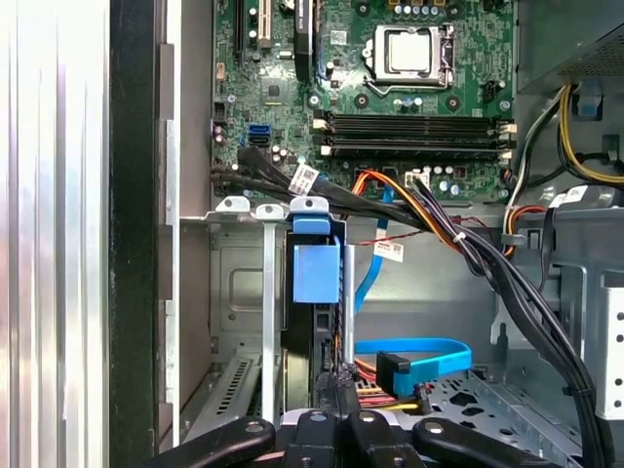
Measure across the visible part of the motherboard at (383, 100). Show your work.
Actual size ≈ 24.3 cm
Edges: (214, 100), (512, 100)
Size in pixels = 512 - 214 = 298 px
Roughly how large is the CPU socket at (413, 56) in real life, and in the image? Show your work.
Actual size ≈ 7.4 cm
Edges: (363, 56), (453, 56)
Size in pixels = 453 - 363 = 90 px
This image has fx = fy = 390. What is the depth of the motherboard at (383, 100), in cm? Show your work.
Depth = focal length * actual size / size in pixels = 390 * 24.3 / 298 = 31.8 cm
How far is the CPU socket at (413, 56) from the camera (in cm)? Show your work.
Depth = focal length * actual size / size in pixels = 390 * 7.4 / 90 = 32.1 cm
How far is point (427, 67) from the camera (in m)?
0.308
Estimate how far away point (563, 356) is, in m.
0.207
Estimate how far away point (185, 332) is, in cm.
24.9
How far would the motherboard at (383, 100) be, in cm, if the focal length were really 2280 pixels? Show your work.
Depth = focal length * actual size / size in pixels = 2280 * 24.3 / 298 = 185.9 cm
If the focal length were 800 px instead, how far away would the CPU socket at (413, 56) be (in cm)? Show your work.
Depth = focal length * actual size / size in pixels = 800 * 7.4 / 90 = 65.8 cm
